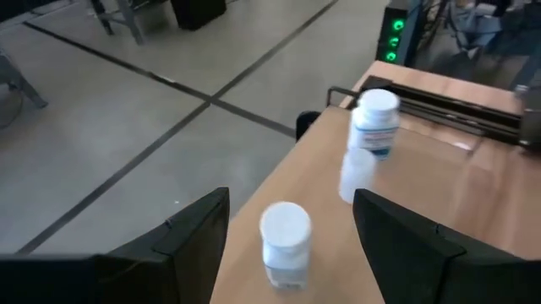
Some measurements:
Operator: Where does the white cap at (284, 224) lie vertically with respect to the gripper's line of approach, according to the wrist camera, in centimetres?
Robot: 6.8 cm down.
Operator: Would the gripper have to move left or right to meet the white jar at (374, 123)?
Robot: Right.
Operator: how much further does the gripper need to advance to be level with the white jar at (374, 123)
Use centimetres.
Robot: 20.3 cm.
Operator: With 6 cm more along my pointing direction, would I still be short of the white cap at (284, 224)? Answer yes or no.
Robot: Yes.
Operator: What lateral offset do the fingertips have to make up to be aligned with the white cap at (284, 224), in centimetres?
Robot: 0.1 cm left.
